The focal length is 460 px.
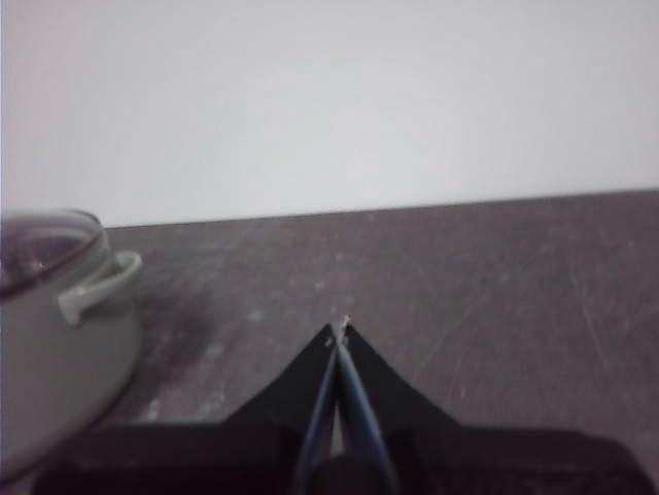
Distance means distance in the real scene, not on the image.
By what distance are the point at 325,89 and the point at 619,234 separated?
1.511 feet

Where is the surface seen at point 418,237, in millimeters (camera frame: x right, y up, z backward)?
(114, 12, -651)

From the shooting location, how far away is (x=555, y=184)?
29.22 inches

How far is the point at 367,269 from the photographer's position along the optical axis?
579mm

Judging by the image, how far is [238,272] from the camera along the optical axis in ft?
2.008

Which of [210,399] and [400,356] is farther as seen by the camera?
[400,356]

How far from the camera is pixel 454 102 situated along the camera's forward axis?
28.03 inches

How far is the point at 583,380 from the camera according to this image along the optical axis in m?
0.356

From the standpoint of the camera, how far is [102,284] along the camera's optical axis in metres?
0.320

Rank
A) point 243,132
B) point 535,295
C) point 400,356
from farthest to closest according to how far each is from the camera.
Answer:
point 243,132, point 535,295, point 400,356

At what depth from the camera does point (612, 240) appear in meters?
0.572

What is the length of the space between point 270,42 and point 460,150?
0.338 metres

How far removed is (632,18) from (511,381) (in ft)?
1.859

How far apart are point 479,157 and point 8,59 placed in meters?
0.768

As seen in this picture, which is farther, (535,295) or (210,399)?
(535,295)

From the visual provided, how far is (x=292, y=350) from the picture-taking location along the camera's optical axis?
43.7 centimetres

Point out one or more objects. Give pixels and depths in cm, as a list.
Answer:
- pot (58, 339): 31.3 cm

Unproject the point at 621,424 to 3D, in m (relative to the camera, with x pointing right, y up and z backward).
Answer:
(0.190, -0.119, -0.312)
